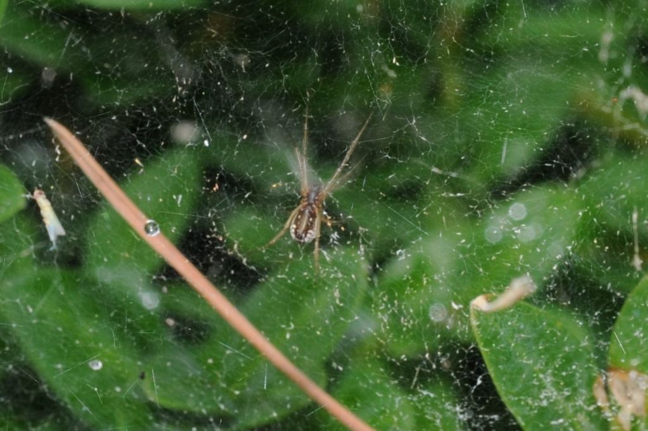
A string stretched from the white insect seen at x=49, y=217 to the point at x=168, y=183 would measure 1.4 cm.
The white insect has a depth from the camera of 10.6 cm.
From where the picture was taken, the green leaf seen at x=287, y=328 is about 10.4 cm away.
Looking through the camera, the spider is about 10.6 cm away.
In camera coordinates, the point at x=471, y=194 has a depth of 10.5 cm.
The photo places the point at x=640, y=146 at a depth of 10.4 cm.
